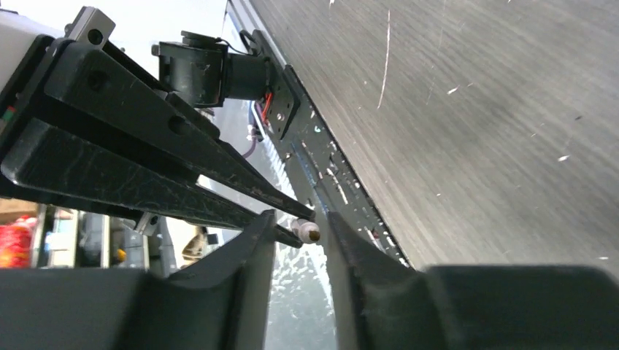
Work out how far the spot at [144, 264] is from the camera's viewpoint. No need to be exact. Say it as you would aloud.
three hundred forty-eight centimetres

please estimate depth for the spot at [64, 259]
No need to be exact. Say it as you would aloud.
three hundred twenty-two centimetres

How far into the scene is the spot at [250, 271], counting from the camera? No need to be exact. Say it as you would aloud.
eight centimetres

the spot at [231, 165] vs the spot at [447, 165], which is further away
the spot at [447, 165]

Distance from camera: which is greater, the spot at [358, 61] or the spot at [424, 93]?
the spot at [358, 61]

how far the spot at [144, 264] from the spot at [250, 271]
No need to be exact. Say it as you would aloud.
three hundred ninety-five centimetres

